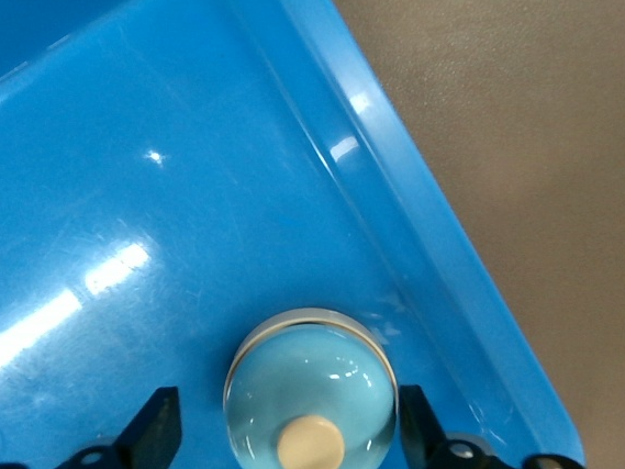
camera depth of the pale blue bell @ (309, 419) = 12 centimetres
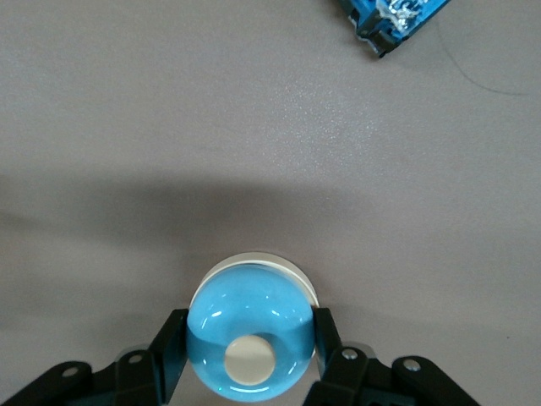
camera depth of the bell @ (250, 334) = 13 centimetres
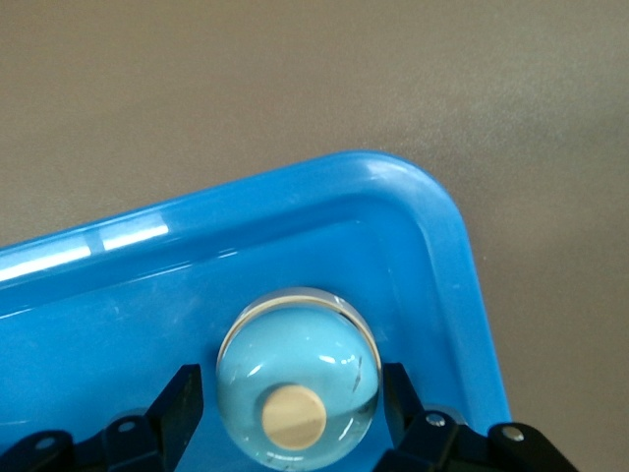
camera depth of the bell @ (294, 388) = 12 centimetres
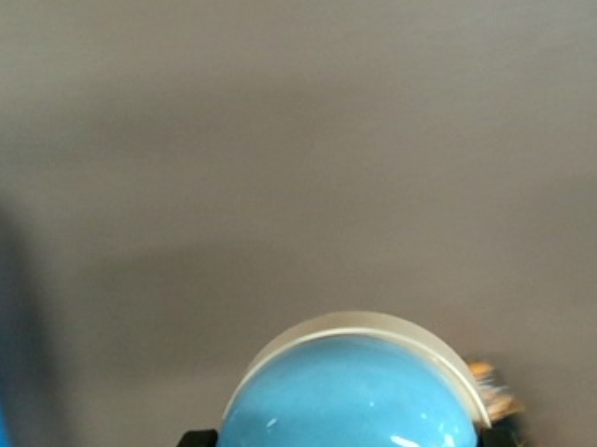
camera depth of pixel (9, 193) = 33 centimetres
